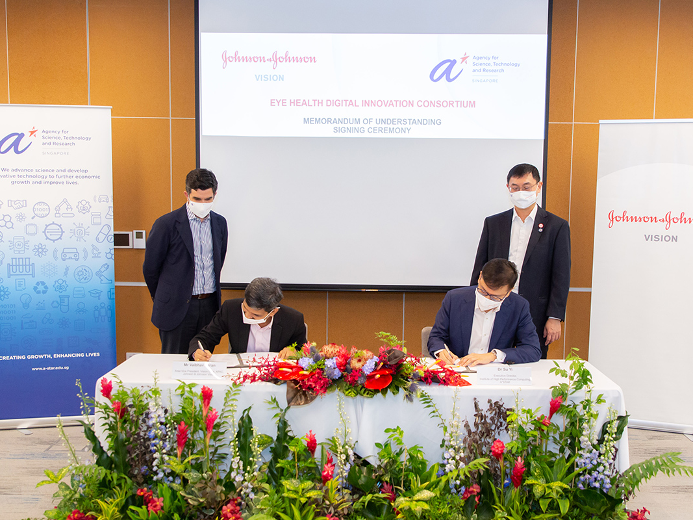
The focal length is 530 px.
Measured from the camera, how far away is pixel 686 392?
11.6 ft

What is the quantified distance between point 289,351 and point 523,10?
116 inches

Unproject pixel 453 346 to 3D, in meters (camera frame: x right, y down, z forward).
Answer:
(0.55, 0.45, 2.73)

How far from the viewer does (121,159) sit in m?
4.07

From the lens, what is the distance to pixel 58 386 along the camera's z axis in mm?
3656

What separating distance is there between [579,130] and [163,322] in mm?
3231

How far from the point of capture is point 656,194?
3.51m

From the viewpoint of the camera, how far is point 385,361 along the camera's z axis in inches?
80.9

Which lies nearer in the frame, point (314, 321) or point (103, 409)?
point (103, 409)

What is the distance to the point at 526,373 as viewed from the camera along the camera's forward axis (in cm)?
213

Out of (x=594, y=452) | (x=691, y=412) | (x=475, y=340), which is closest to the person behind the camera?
(x=594, y=452)

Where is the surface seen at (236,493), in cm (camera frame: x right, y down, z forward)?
(-41, 88, 201)

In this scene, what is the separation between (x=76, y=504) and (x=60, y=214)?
2.14 metres

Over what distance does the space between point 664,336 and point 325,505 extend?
2.78 metres

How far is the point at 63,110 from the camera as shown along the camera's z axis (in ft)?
11.6

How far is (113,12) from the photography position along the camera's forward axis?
3.96 m

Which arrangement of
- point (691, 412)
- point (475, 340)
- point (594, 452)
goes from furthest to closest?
point (691, 412)
point (475, 340)
point (594, 452)

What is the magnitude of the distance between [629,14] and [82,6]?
402 cm

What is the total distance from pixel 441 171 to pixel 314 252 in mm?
1101

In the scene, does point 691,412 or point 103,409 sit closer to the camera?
point 103,409

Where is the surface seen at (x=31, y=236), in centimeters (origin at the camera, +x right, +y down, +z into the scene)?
(-208, -15, 357)

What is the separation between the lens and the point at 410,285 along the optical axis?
3943 mm

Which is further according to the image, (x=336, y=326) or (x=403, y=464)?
(x=336, y=326)
